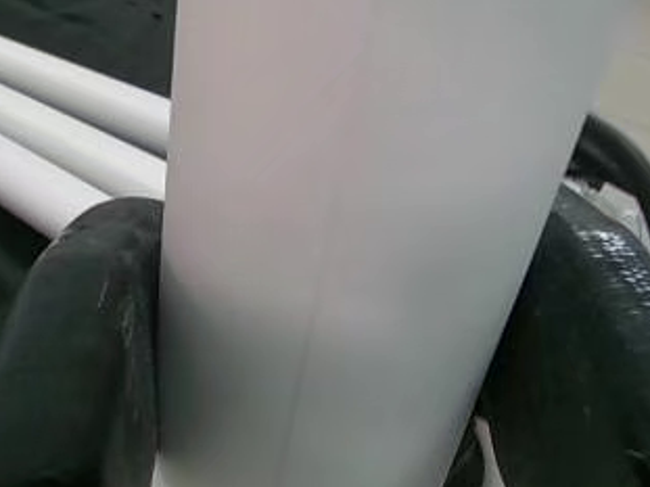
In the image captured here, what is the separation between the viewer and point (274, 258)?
6.7 cm

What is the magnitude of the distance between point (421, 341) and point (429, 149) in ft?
0.060

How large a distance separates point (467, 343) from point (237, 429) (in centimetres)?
2.2

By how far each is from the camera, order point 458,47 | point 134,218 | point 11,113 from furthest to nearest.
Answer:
1. point 11,113
2. point 134,218
3. point 458,47

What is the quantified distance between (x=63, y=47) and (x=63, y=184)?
7.67 inches

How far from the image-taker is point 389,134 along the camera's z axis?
0.199 ft

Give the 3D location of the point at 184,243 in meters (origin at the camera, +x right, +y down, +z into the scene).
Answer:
(-0.012, 0.000, 0.074)

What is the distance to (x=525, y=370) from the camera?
0.079 metres

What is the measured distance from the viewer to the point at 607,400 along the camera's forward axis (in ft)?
0.217

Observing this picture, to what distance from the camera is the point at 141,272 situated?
76 mm

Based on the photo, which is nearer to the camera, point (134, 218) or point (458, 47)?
point (458, 47)

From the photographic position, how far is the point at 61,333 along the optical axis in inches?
2.50

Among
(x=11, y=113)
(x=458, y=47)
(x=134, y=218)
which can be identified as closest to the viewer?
(x=458, y=47)

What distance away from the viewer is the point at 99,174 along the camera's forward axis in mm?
417

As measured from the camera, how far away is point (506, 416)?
0.278ft

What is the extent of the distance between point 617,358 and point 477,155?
0.061ft

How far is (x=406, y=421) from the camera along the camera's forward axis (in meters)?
0.080

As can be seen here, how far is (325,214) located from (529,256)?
2.1 centimetres

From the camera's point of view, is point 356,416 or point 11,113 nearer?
point 356,416

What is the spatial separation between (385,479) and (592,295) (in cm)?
2.8

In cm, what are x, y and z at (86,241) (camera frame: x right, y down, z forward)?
(-2.2, 0.0, 7.7)

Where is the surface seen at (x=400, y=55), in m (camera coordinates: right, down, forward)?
(0.005, -0.013, 0.058)
